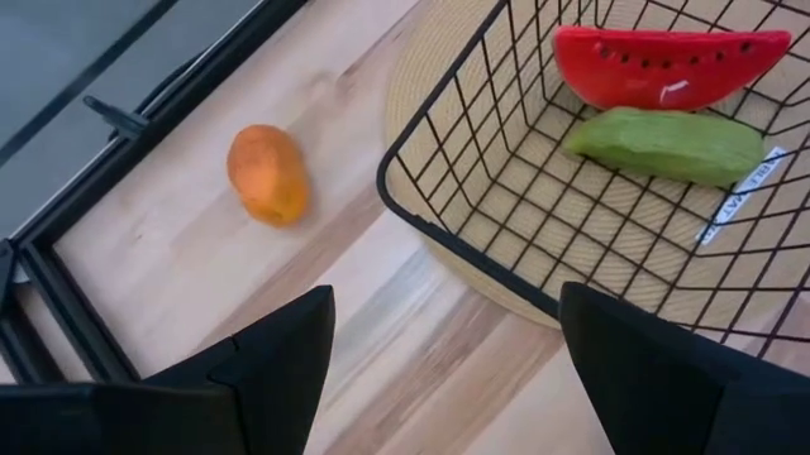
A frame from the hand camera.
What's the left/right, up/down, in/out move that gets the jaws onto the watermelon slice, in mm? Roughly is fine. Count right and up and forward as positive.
+160, +65, +219
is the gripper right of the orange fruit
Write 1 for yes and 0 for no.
1
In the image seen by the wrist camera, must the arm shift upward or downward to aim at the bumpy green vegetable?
up
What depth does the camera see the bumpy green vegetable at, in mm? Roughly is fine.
283
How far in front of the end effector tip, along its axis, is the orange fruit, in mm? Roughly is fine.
217
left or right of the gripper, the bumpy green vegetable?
right
